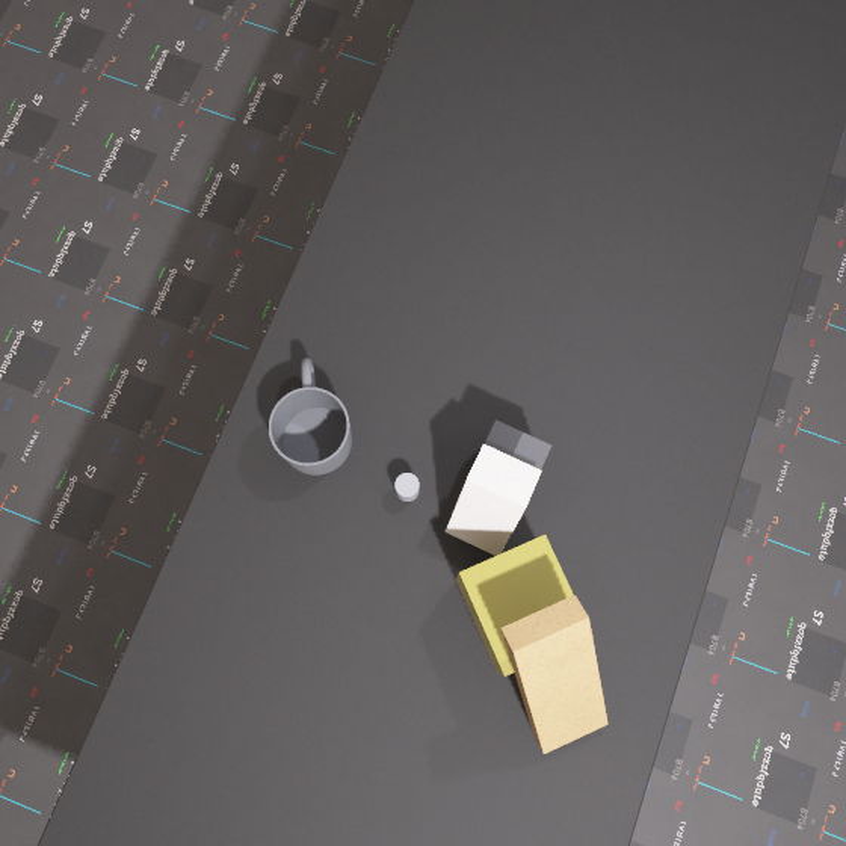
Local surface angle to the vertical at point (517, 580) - 90 degrees
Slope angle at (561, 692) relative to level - 55 degrees
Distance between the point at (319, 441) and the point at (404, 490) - 11 cm
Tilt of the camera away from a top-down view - 14 degrees
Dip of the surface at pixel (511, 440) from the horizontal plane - 0 degrees
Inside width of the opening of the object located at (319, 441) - 7 cm
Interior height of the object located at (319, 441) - 6 cm
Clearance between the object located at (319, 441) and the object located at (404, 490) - 6 cm
